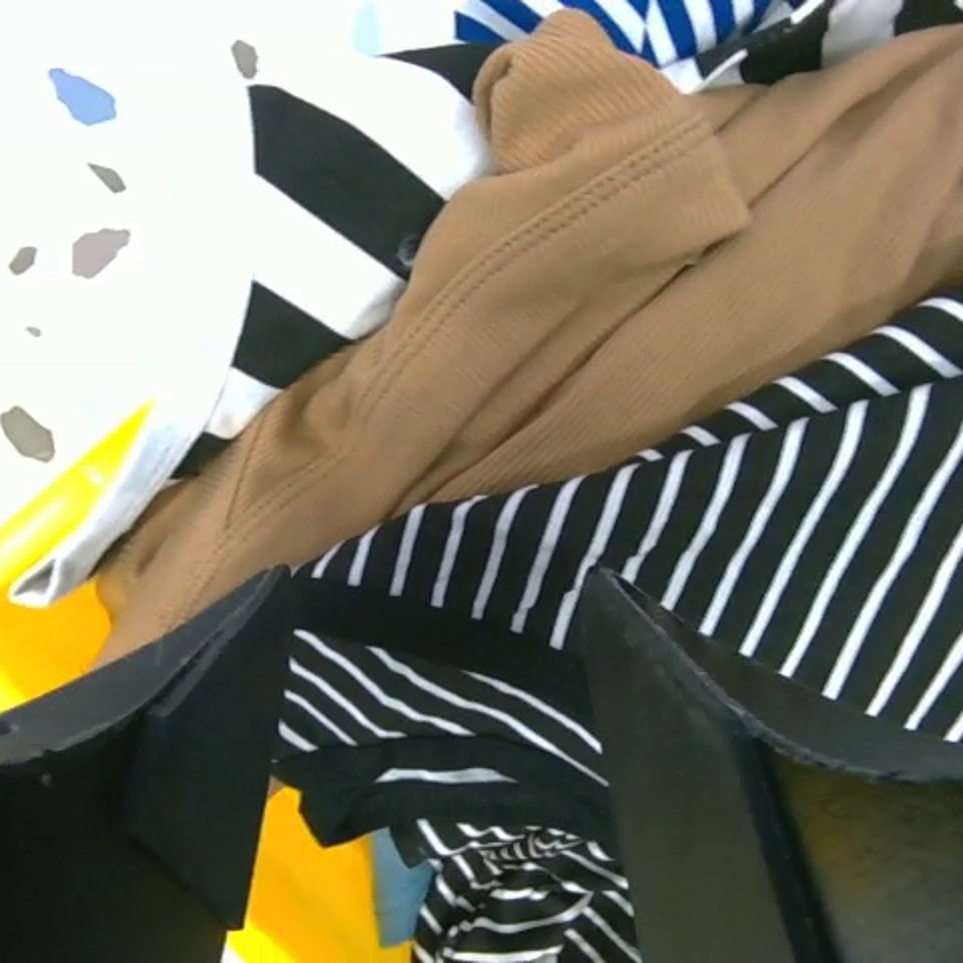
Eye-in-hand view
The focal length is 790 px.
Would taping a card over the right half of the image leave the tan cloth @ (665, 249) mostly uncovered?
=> no
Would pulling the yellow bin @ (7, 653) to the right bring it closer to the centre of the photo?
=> yes
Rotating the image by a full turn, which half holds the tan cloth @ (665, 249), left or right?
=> right
